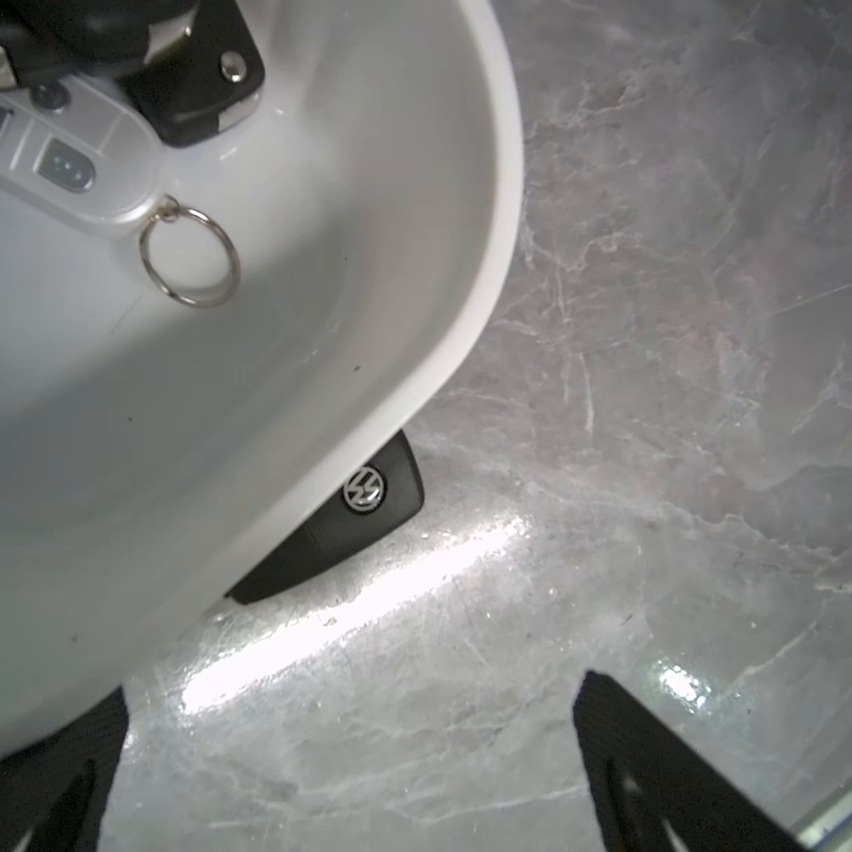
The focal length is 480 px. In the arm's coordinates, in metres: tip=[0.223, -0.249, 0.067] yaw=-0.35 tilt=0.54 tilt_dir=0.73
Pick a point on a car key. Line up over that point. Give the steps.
Car key: at (350, 516)
Spot straight below the gripper: (313, 600)
Gap right in the image ~ 0.008 m
Gap up in the image ~ 0.027 m
Image right, in the arm's axes = (cos(yaw), sin(yaw)) = (cos(-0.35), sin(-0.35)) = (0.939, -0.343)
Image up, in the arm's axes = (-sin(yaw), cos(yaw)) = (0.343, 0.939)
Move = gap right * image right + gap up * image up = 0.008 * (0.939, -0.343) + 0.027 * (0.343, 0.939) = (0.017, 0.023) m
New position = tip + move = (0.223, -0.249) + (0.017, 0.023) = (0.240, -0.226) m
Distance to move = sqrt(0.017**2 + 0.023**2) = 0.029 m
Lined up before moving (within 0.02 m)? 0.029 >= 0.02, so no
